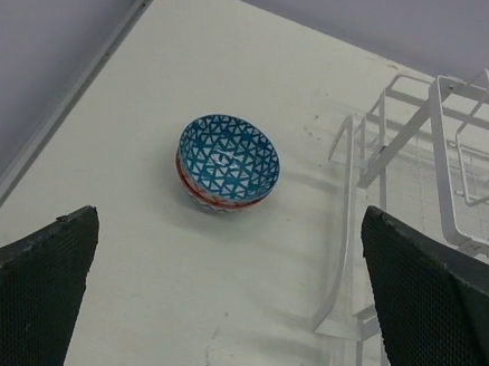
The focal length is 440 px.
Ignoring left-right and up-down, how far ahead of the fingers along the approach axis is the blue triangle-patterned round bowl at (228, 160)? Tell me briefly. -> Still 27.7 cm.
